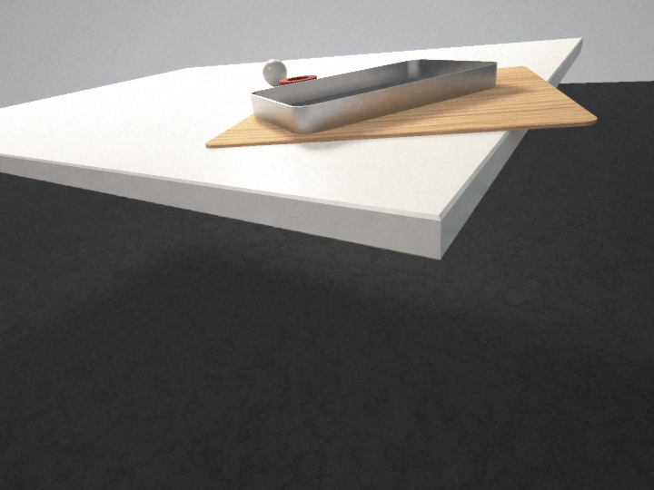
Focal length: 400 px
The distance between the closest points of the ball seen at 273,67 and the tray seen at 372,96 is 18.4 centimetres.
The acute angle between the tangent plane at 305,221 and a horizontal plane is 90 deg.
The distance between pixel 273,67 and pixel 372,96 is 34.3 centimetres.
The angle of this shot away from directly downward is 61 deg.
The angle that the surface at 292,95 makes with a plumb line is 0 deg.
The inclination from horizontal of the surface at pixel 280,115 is 90 deg.
